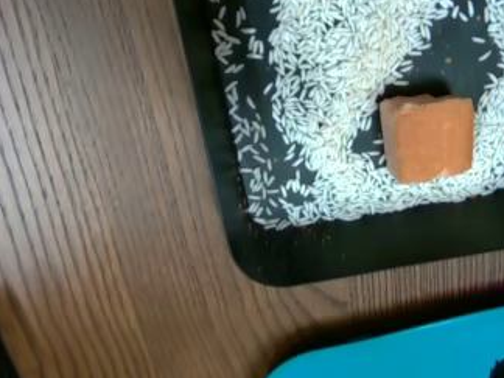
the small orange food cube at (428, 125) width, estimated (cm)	4
